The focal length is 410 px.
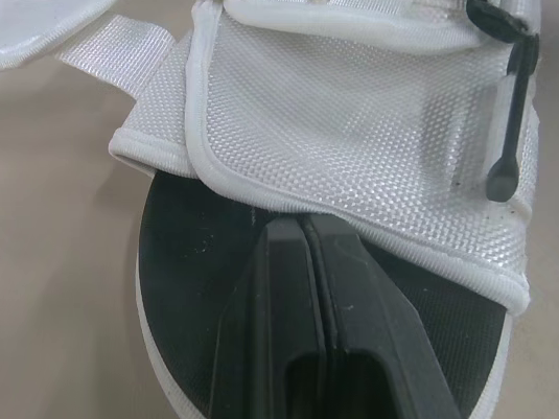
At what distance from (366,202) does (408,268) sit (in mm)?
17

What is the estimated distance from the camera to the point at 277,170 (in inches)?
3.86

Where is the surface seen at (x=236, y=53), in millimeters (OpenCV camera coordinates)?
(-13, -46, 120)

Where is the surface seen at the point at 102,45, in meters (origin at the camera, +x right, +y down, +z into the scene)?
(-0.062, -0.058, 0.143)

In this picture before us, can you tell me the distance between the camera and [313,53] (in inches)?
4.66

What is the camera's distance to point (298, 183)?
9.6 cm

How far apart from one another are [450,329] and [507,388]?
16 millimetres

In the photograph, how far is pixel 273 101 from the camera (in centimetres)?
11.2

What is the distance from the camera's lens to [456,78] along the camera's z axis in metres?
0.097

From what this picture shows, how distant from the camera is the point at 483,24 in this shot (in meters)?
0.093

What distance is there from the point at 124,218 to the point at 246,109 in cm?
5.2

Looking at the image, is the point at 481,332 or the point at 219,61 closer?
the point at 481,332

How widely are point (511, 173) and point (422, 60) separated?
3.5 centimetres

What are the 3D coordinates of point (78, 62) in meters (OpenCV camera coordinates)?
(-0.070, -0.051, 0.140)

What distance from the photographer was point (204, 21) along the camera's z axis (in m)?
0.123

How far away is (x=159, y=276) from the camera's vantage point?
0.326ft

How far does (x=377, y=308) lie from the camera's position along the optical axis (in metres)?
0.061

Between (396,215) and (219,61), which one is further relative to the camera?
(219,61)

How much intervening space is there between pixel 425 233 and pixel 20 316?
0.356 feet
